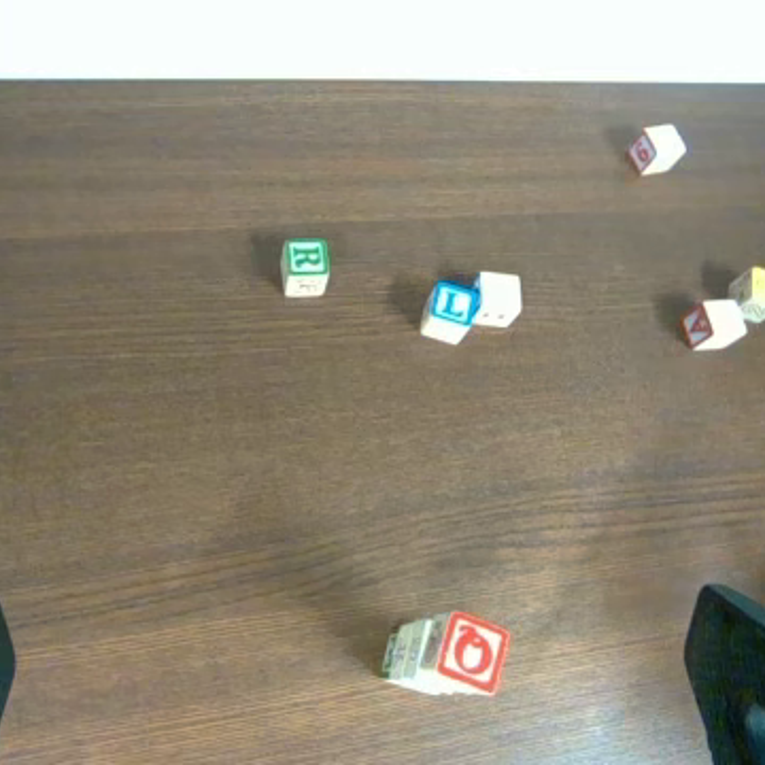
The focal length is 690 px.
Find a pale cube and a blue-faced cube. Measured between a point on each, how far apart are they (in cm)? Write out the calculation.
Pale cube: at (496, 285), depth ~ 51.2 cm
Blue-faced cube: at (453, 300), depth ~ 50.0 cm
Difference in the image plane ~ 3.6 cm
Depth difference = 51.2 - 50.0 = 1.2 cm
Distance = sqrt(difference in the image plane**2 + depth difference**2) = sqrt(3.6**2 + 1.2**2) = 3.8 cm
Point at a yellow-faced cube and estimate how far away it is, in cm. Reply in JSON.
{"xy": [761, 285], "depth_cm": 56.0}
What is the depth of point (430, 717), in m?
0.420
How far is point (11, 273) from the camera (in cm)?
48.1
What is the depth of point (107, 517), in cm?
43.1
